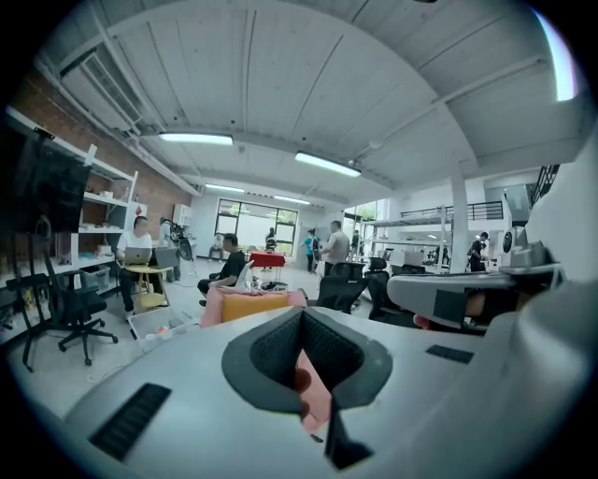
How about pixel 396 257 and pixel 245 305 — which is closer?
pixel 245 305

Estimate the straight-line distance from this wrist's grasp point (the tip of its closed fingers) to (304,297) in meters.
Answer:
0.88

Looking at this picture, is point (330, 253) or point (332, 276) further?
point (330, 253)

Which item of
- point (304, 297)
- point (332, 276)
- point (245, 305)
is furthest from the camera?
point (332, 276)

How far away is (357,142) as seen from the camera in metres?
1.92

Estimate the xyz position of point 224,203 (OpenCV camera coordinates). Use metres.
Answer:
(-2.757, -1.231, 4.623)

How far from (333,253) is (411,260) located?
144.2cm

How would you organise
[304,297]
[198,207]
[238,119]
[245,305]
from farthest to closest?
1. [198,207]
2. [238,119]
3. [304,297]
4. [245,305]

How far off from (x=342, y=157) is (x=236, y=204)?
3.88 metres

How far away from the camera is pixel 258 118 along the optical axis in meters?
1.63

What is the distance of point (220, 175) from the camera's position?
3463mm

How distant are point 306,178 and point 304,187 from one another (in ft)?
2.21

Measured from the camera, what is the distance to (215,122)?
1.62m

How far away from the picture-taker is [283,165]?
9.906 ft

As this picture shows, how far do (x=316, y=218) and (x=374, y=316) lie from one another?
4.41 metres

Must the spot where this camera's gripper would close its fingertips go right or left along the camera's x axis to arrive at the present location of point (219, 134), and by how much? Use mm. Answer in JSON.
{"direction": "left", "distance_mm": 1136}

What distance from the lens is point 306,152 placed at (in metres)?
1.92

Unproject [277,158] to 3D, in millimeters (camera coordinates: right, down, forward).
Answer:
(-522, -1691, 2754)

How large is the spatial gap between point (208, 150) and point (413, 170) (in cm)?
425.9

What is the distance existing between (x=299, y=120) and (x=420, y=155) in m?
2.04

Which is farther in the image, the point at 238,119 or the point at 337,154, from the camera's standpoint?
the point at 337,154

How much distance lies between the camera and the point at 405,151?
177.6cm

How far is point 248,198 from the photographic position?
15.836ft

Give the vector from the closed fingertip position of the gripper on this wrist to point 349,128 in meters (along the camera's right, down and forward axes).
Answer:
(0.681, -1.610, 1.546)

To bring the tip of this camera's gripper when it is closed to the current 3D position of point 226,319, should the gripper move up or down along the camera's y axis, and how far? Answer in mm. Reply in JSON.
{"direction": "down", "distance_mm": 408}

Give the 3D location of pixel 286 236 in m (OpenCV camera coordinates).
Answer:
(-0.573, -0.057, 5.298)

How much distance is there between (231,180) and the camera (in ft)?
11.72
